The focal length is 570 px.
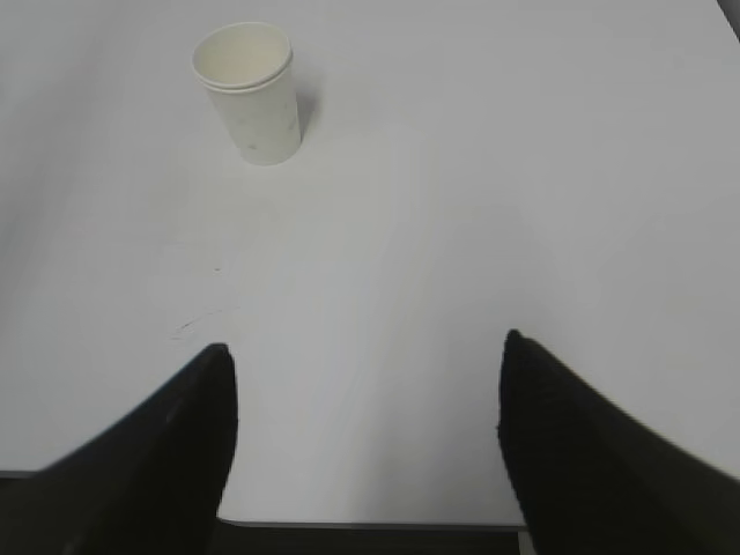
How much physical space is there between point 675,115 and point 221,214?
36.3cm

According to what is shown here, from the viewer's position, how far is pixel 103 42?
1.865 ft

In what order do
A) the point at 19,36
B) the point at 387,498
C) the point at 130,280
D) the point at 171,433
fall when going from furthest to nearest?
the point at 19,36 → the point at 130,280 → the point at 387,498 → the point at 171,433

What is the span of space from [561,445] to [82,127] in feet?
1.690

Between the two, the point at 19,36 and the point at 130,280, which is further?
the point at 19,36

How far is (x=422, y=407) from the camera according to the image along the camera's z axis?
0.334 m

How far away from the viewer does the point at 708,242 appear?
382 mm

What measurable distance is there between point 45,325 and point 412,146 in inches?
11.60

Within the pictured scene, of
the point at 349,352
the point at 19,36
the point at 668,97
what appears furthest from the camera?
the point at 19,36

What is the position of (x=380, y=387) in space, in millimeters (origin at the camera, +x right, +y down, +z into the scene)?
(5, 79, 343)

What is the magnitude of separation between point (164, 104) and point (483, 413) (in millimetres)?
381

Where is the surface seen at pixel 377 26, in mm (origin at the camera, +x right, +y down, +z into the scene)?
(5, -222, 550)

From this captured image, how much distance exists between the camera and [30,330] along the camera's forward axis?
38.6 cm

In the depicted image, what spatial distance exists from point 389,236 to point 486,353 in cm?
11.0

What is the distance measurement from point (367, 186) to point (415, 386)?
165 millimetres

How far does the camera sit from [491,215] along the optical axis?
0.410 m

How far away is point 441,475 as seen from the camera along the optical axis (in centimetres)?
31.2

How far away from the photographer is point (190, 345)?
370mm

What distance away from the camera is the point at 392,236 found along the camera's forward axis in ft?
1.332

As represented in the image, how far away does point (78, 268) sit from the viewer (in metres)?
0.412

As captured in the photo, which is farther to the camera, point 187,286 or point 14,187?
point 14,187

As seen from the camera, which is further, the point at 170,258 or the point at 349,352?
the point at 170,258

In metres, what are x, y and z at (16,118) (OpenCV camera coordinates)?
(-0.319, -0.124, 0.513)
